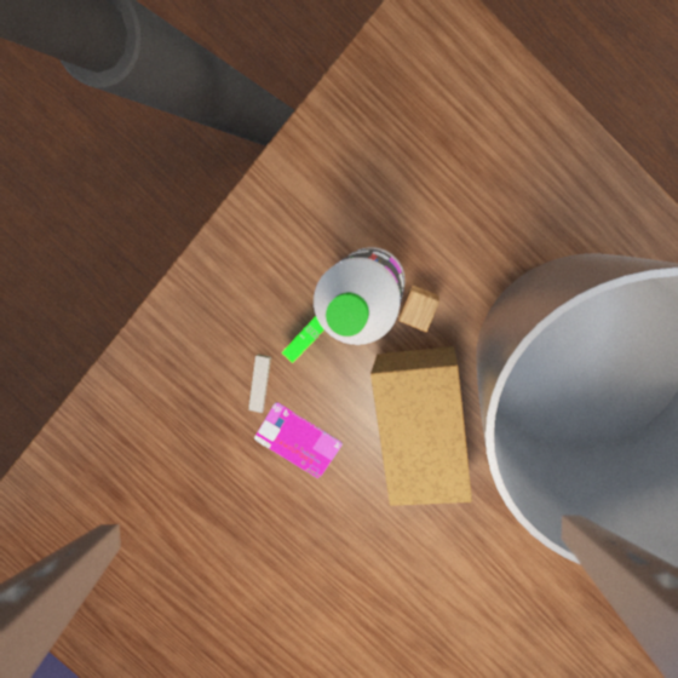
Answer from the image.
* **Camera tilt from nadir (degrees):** 18 degrees
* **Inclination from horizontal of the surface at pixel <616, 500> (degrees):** 87 degrees
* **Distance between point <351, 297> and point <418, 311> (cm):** 14.2 cm
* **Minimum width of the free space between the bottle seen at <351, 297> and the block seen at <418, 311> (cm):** 0.5 cm
